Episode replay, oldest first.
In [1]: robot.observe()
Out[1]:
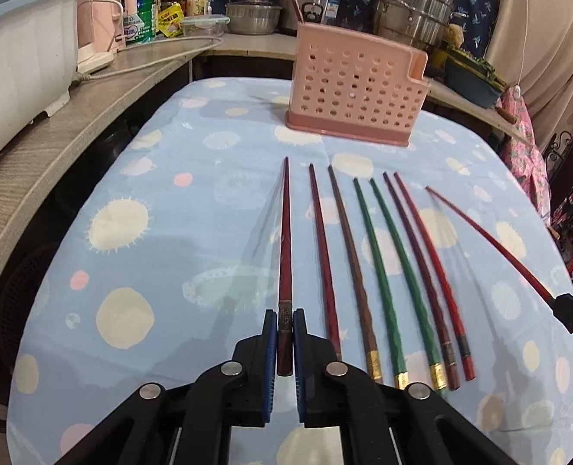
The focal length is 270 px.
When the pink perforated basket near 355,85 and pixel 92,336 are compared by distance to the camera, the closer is pixel 92,336.
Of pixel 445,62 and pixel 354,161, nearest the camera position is pixel 354,161.
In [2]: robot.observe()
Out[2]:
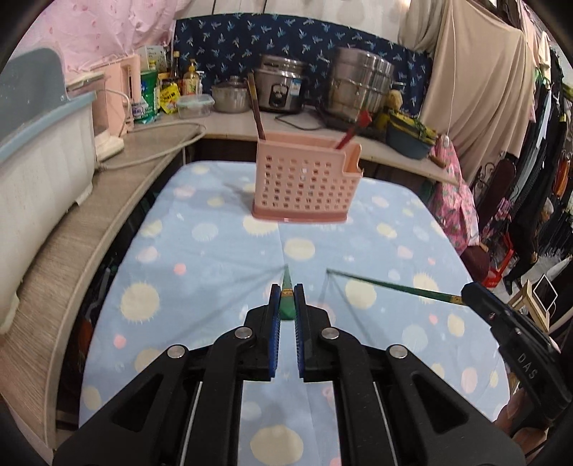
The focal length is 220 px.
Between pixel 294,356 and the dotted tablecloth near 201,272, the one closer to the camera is pixel 294,356.
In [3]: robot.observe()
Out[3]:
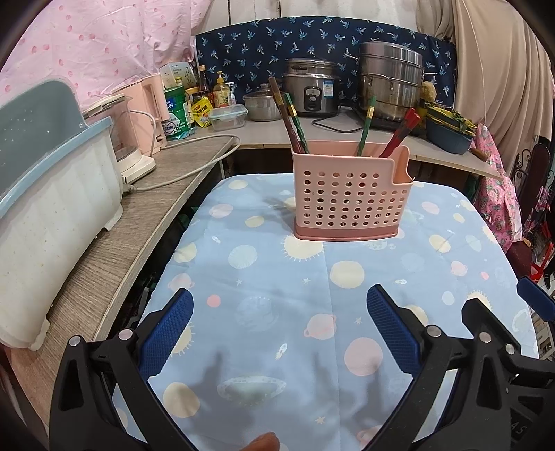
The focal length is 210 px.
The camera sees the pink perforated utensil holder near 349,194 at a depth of 28.5 centimetres.
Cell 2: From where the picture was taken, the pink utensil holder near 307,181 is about 35.1 centimetres away.
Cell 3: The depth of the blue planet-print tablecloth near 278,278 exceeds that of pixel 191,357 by 8.6 centimetres.
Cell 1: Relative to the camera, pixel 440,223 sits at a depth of 25.7 centimetres.
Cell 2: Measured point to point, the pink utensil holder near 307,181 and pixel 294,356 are 25.9 centimetres apart.
